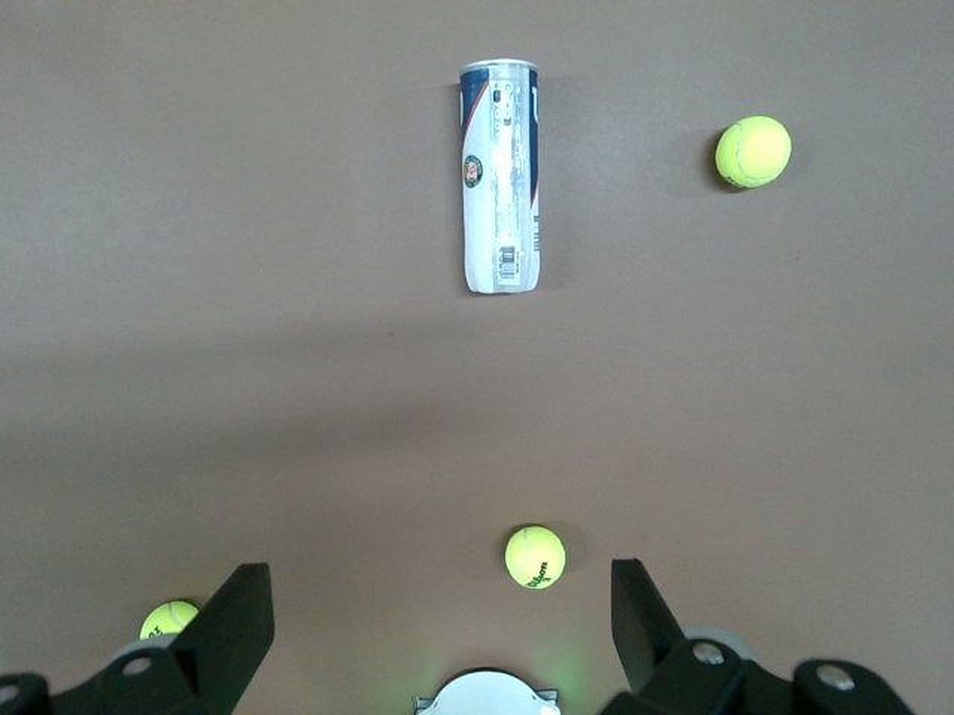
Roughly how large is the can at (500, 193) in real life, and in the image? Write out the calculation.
Actual span ≈ 20.8 cm
Endpoints: (498, 60), (502, 292)
Span in the image = √((502 − 498)² + (292 − 60)²) = 232 px
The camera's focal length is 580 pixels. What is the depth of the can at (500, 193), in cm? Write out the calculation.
Depth = focal length × actual span ÷ span in the image = 580 × 20.8 ÷ 232 = 52.0 cm
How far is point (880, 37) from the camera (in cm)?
56.5
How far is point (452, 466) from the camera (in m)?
0.676
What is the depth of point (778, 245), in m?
0.616
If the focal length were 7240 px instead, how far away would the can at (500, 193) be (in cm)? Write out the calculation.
Depth = focal length × actual span ÷ span in the image = 7240 × 20.8 ÷ 232 = 649.1 cm
